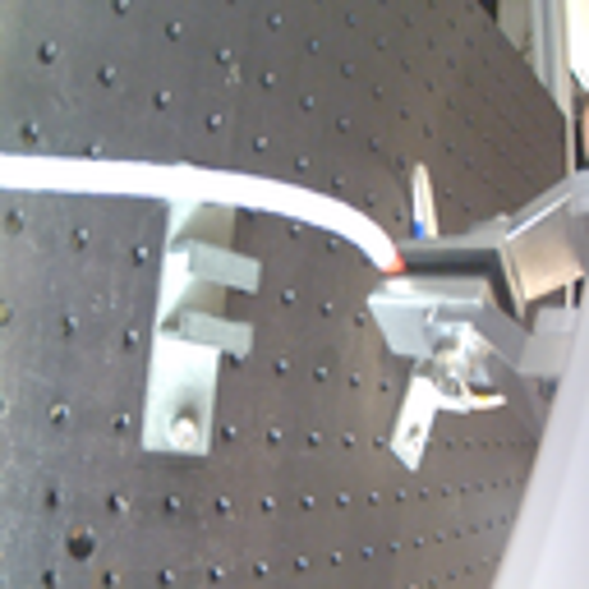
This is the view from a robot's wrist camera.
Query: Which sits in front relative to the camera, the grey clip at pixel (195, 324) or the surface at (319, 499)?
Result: The grey clip at pixel (195, 324).
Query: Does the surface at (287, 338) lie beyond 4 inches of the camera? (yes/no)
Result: Yes.
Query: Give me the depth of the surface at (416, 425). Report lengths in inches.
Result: 11 inches.
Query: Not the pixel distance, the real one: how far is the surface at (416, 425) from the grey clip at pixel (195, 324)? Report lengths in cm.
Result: 17 centimetres.
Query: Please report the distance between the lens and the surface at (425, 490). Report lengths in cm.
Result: 30 centimetres.
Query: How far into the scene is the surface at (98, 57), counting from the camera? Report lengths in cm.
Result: 18 centimetres.
